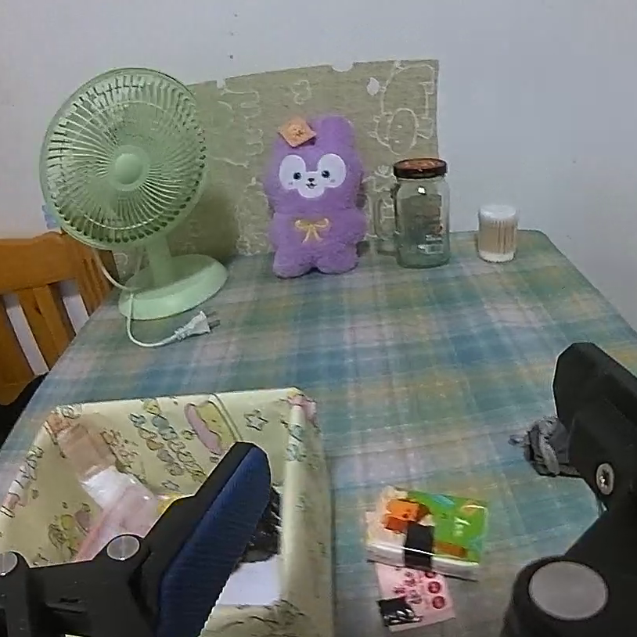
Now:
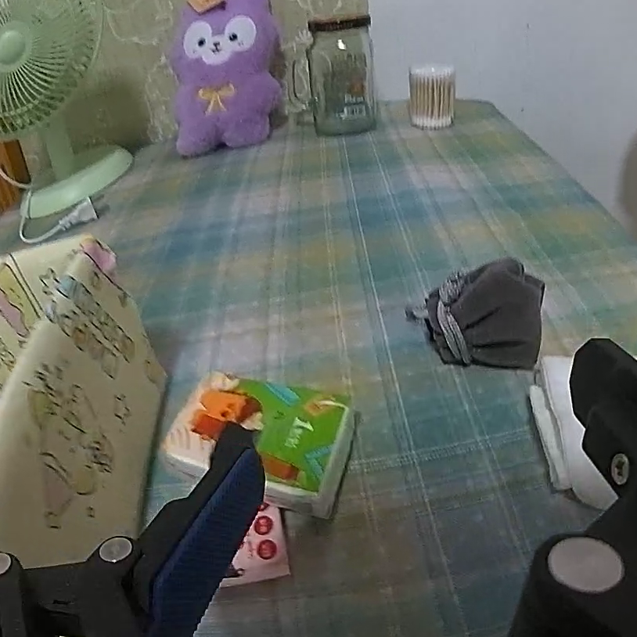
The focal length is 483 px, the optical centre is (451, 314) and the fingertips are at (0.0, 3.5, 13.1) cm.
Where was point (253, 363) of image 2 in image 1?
[400, 476]
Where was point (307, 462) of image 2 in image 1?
[471, 546]
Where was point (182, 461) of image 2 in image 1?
[381, 549]
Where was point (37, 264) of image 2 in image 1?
[242, 404]
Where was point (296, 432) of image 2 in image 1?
[458, 526]
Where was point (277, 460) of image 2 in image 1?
[450, 544]
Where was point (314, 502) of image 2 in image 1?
[474, 570]
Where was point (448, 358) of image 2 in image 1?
[543, 471]
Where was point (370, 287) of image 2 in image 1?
[478, 417]
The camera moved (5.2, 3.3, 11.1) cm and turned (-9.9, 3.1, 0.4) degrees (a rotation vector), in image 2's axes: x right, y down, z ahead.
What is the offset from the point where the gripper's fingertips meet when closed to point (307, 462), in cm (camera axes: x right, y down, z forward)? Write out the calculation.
Same point in image 1: (471, 546)
Lens distortion: too large to triangulate
Estimated depth ≈ 17.2 cm
Right of the camera ≈ -5.4 cm
Down from the camera ≈ 5.6 cm
Offset = (right, down, depth) - fingertips = (-5.4, 5.6, 17.2) - (0.0, 3.5, 13.1) = (-5.4, 2.1, 4.1) cm
Would the fingertips close on that exact spot? no
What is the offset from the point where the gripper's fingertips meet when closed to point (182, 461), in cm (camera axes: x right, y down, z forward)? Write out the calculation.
Same point in image 1: (381, 549)
Lens distortion: too large to triangulate
Estimated depth ≈ 16.4 cm
Right of the camera ≈ -10.7 cm
Down from the camera ≈ 5.8 cm
Offset = (right, down, depth) - fingertips = (-10.7, 5.8, 16.4) - (0.0, 3.5, 13.1) = (-10.7, 2.3, 3.3) cm
Would the fingertips close on that exact spot? no
